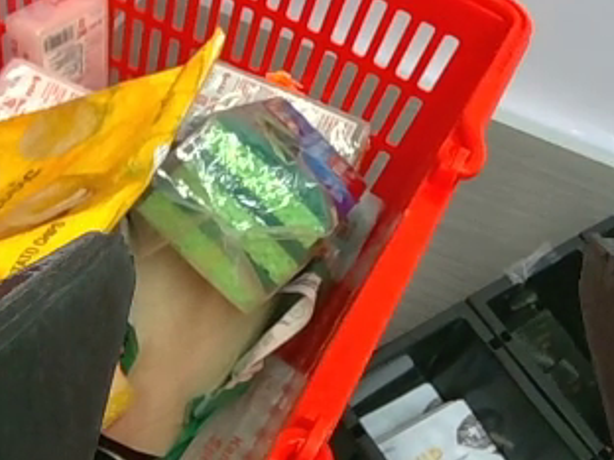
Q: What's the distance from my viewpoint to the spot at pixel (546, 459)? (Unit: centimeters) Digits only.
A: 46.5
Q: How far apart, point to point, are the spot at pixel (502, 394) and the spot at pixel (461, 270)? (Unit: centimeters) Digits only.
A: 14.7
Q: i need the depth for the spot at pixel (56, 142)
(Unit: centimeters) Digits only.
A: 38.5
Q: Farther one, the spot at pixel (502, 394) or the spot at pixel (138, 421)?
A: spot at pixel (502, 394)
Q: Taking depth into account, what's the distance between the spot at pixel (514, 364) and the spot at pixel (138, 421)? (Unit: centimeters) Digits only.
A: 22.3
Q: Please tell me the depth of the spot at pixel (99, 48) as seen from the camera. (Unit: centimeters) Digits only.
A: 53.7
